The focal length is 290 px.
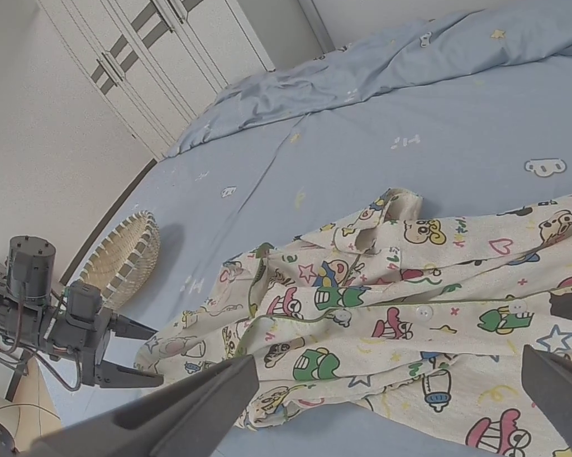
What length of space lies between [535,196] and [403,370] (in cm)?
24.2

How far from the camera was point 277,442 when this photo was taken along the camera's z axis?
25.3 cm

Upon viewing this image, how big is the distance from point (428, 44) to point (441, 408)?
72.5 cm

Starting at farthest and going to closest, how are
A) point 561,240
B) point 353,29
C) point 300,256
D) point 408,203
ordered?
point 353,29
point 300,256
point 408,203
point 561,240

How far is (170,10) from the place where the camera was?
1.284 m

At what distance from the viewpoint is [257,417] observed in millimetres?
226

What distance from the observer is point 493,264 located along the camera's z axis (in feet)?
0.715

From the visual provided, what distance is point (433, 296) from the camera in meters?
0.248

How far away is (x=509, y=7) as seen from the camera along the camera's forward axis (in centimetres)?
45.9

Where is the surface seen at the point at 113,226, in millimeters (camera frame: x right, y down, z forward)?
(-661, -2, 1090)

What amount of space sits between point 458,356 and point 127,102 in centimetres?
247.7

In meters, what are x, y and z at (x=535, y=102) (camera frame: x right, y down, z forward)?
(0.384, -0.207, 0.322)

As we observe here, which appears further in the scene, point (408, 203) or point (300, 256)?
point (300, 256)

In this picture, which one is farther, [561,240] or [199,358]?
[199,358]

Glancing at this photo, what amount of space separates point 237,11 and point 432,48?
1.021 m

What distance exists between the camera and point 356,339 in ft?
0.806

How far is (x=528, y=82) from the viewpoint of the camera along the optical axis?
36.0cm

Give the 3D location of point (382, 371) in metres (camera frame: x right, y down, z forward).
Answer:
(0.074, 0.121, 0.219)

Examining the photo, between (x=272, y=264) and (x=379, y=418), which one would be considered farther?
(x=272, y=264)

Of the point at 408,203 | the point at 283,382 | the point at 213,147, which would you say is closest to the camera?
the point at 283,382

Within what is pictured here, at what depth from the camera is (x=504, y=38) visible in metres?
0.410

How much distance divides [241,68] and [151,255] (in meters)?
1.187

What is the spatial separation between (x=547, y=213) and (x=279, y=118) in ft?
2.470
